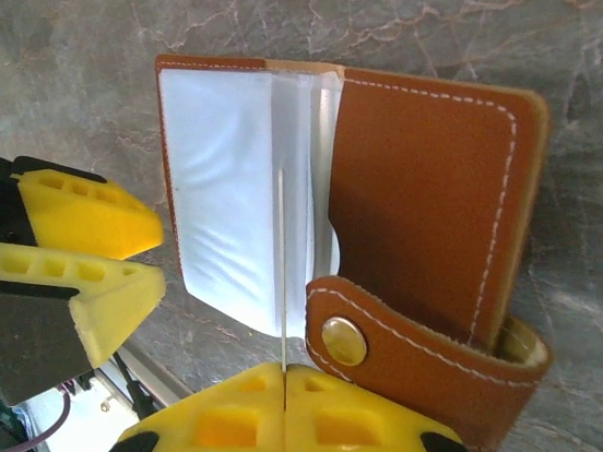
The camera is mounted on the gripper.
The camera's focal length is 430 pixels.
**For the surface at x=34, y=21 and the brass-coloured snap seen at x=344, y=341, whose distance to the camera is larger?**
The surface at x=34, y=21, I'd say.

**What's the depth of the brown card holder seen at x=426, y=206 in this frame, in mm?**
Roughly 90 mm from the viewpoint.

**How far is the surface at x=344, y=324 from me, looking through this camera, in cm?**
8.2 cm, roughly.

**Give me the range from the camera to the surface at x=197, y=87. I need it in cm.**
Approximately 14.3 cm.

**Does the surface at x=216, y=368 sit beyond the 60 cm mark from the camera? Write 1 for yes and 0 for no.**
0

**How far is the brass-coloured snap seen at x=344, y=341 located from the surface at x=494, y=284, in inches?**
Somewhere around 1.2 in.

